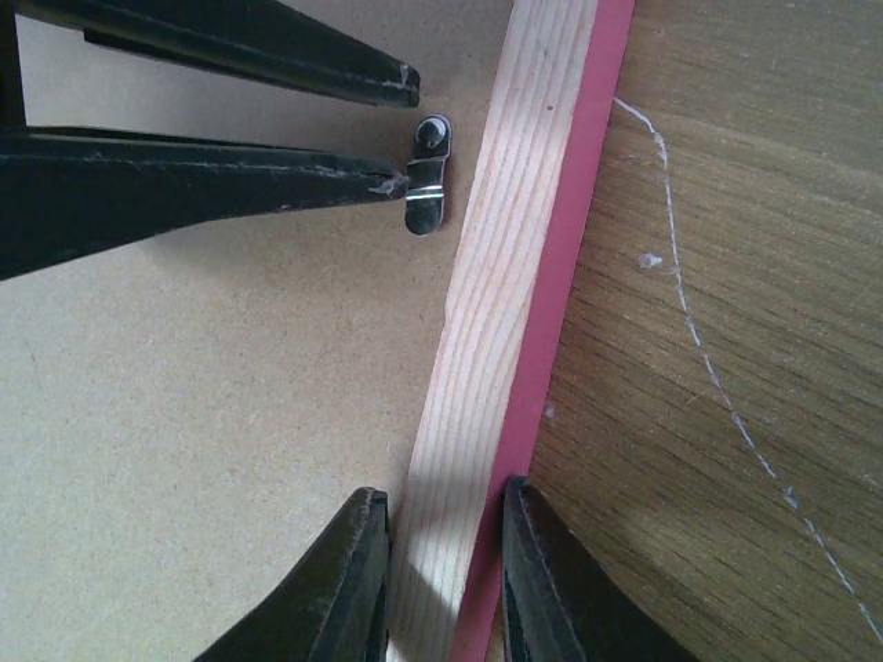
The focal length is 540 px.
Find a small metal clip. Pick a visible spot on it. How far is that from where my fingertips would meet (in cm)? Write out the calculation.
Where the fingertips would meet: at (446, 518), depth ≈ 9.6 cm
Small metal clip: at (433, 137), depth ≈ 10.9 cm
Forward = object depth − fingertip depth = 10.9 − 9.6 = 1.3 cm
Right of the fingertips ≈ -0.2 cm
Down from the fingertips ≈ -7.3 cm
Distance = √(forward² + right² + down²) = √(1.3² + (-0.2)² + (-7.3)²) = 7.4 cm
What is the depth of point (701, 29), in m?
0.09
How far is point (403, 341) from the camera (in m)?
0.11
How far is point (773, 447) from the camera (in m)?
0.08
